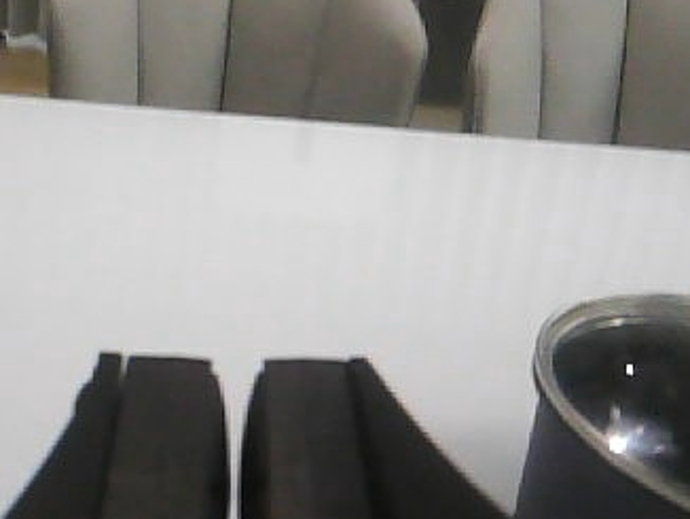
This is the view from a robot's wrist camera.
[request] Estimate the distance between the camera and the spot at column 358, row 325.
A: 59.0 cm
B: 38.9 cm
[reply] A: 59.0 cm
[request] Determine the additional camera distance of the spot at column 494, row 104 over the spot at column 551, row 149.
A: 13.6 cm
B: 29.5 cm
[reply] B: 29.5 cm
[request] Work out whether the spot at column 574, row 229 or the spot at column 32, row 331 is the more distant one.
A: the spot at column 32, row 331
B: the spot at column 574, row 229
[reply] B: the spot at column 574, row 229
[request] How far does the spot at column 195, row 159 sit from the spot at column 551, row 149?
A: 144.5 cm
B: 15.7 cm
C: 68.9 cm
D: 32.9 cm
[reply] D: 32.9 cm
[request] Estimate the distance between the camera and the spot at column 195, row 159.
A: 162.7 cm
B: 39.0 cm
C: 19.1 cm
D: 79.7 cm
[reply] D: 79.7 cm
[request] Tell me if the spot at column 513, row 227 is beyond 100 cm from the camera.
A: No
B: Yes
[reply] A: No
